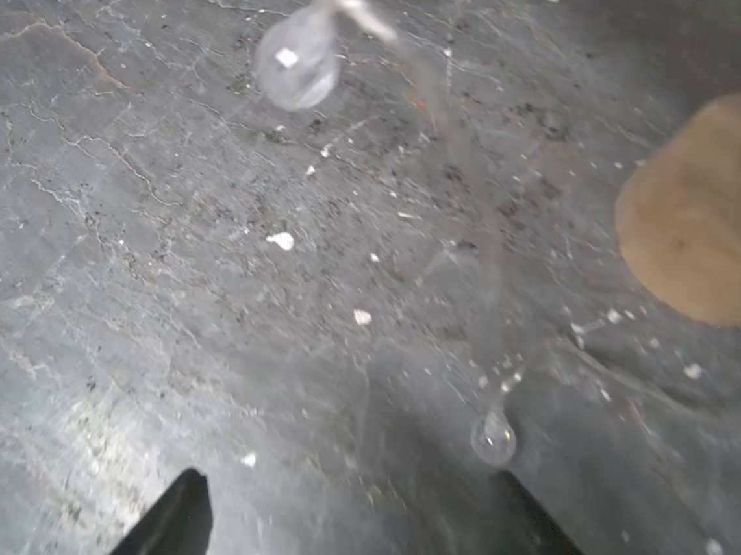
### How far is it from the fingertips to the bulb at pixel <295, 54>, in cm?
approx. 21.8 cm

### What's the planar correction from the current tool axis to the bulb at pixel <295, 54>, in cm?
3.6 cm left; 6.5 cm up

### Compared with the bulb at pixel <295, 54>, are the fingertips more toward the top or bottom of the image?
bottom

